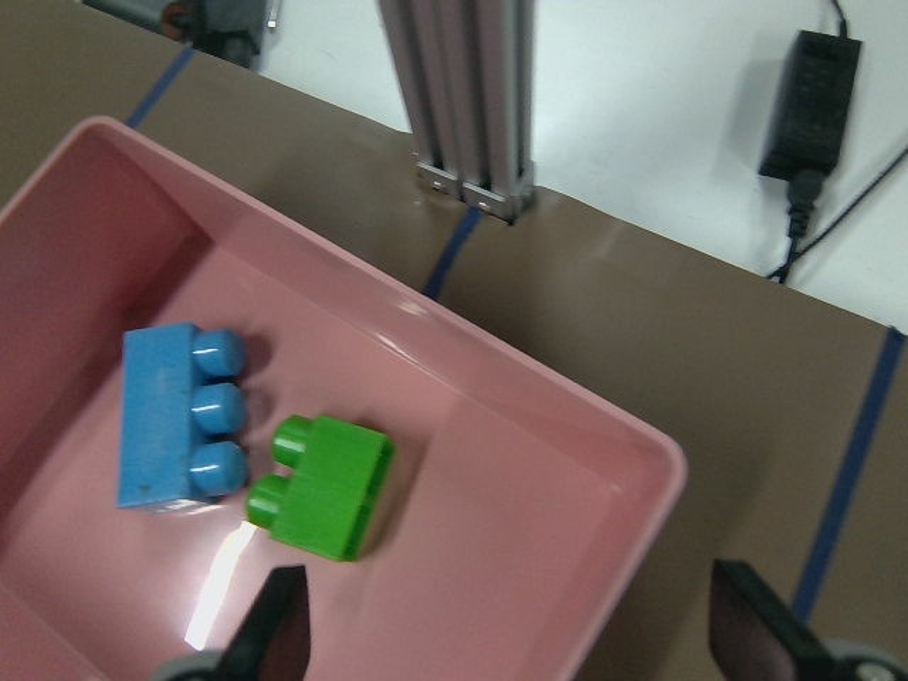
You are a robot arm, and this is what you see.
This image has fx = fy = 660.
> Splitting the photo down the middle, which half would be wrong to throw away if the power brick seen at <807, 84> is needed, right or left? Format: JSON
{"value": "right"}
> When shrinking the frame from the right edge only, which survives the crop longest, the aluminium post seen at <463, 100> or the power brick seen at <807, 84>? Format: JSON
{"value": "the aluminium post"}
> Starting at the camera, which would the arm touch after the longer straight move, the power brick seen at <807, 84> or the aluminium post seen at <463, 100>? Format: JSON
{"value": "the power brick"}
